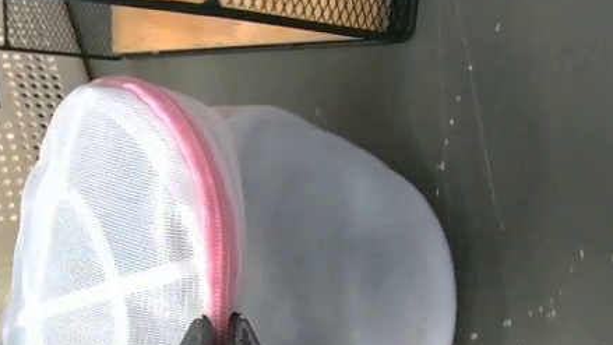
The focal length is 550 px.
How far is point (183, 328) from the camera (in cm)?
14.8
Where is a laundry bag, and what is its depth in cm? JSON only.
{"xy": [173, 208], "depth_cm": 14.8}
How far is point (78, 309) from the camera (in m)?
0.172
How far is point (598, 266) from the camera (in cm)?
17.4
